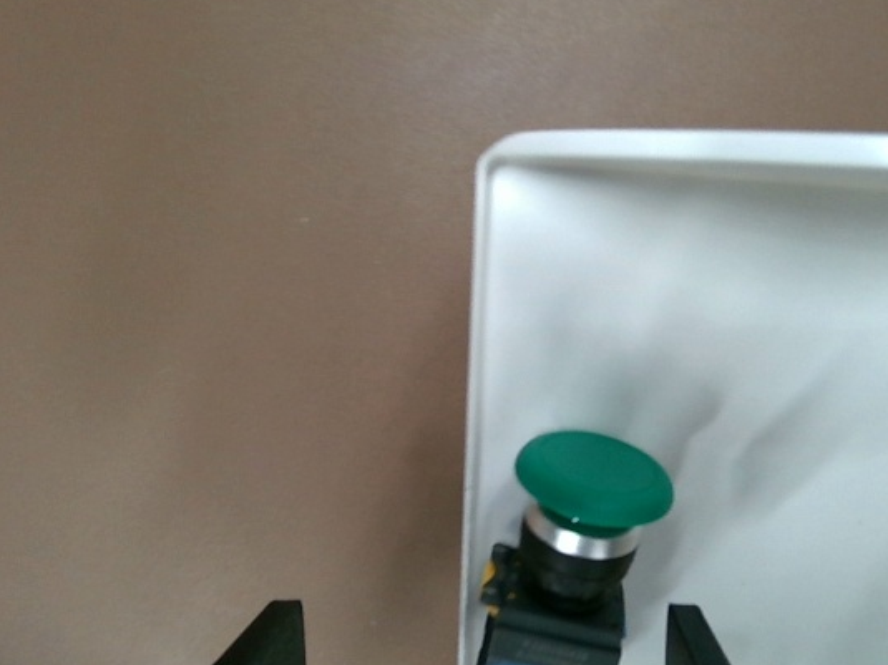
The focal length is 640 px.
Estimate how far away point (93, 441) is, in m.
0.273
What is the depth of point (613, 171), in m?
0.156
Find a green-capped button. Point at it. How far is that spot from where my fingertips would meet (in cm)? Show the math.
Where the fingertips would meet: at (491, 622), depth ≈ 16.4 cm
Green-capped button: at (601, 486), depth ≈ 15.3 cm
Forward = object depth - fingertip depth = 15.3 - 16.4 = -1.1 cm
Right of the fingertips ≈ 2.7 cm
Down from the fingertips ≈ -3.6 cm
Total distance = √(forward² + right² + down²) = √((-1.1)² + 2.7² + (-3.6)²) = 4.6 cm
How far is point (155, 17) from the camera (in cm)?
22.1
